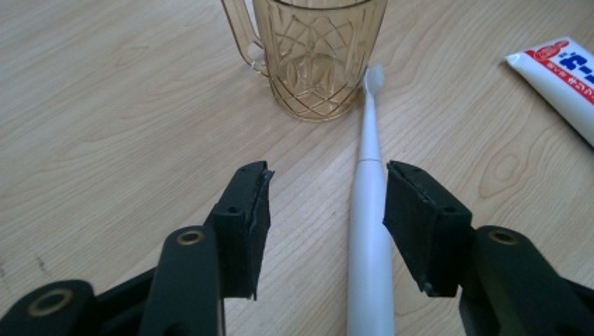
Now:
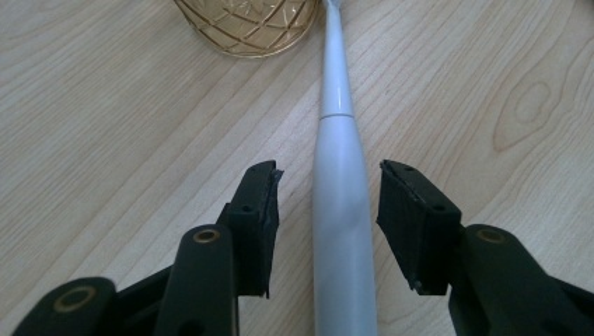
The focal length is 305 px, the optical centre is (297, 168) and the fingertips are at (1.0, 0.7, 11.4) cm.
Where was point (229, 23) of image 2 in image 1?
[306, 97]
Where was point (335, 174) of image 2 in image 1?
[367, 198]
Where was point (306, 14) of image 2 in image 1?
[352, 97]
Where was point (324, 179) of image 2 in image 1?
[359, 202]
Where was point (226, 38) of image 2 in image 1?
[300, 106]
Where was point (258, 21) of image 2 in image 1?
[324, 98]
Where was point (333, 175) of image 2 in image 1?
[366, 199]
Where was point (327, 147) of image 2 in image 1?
[362, 181]
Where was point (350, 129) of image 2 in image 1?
[379, 169]
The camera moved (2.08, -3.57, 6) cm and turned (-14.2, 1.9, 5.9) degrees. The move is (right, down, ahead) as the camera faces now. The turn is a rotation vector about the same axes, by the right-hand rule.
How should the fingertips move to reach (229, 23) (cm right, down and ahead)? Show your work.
Match in image 1: (306, 97)
Lens distortion: small
With the camera's turn undone = (306, 97) rotated by (14.2, -1.9, -5.9) degrees = (284, 11)
Shift in x = 284 - 229 = 55 px
Pixels from centre = 284 - 297 = -13 px
Depth = (focal length · move right - pixels from centre · move ahead) / shift = (305 · 2.08 - (-13) · 6) / 55 = (634.4 - (-78)) / 55 = 712.4 / 55 = 13.0 cm
Right of the camera = (x - centre x) · depth / focal length = (229 - 297) · 13.0 / 305 = -2.9 cm
Down from the camera = (y - centre y) · depth / focal length = (23 - 168) · 13.0 / 305 = -6.2 cm
Offset = (right, down, depth) - fingertips = (-2.9, -6.2, 13.0) - (1.0, 0.7, 11.4) = (-3.9, -6.9, 1.6) cm
If I closed now, would that point be between the fingertips? no
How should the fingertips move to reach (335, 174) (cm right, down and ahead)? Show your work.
Match in image 1: (367, 198)
Lens distortion: small
With the camera's turn undone = (367, 198) rotated by (14.2, -1.9, -5.9) degrees = (356, 115)
Shift in y = 115 - 174 = -59 px
Pixels from centre = 115 - 168 = -53 px
Depth = (focal length · move down - pixels from centre · move ahead) / shift = (305 · (-3.57) - (-53) · 6) / (-59) = (-1088.85 - (-318)) / (-59) = -770.85 / (-59) = 13.1 cm
Right of the camera = (x - centre x) · depth / focal length = (335 - 297) · 13.1 / 305 = 1.6 cm
Down from the camera = (y - centre y) · depth / focal length = (174 - 168) · 13.1 / 305 = 0.3 cm
Offset = (right, down, depth) - fingertips = (1.6, 0.3, 13.1) - (1.0, 0.7, 11.4) = (0.6, -0.4, 1.7) cm
If I closed now, would that point be between the fingertips? no
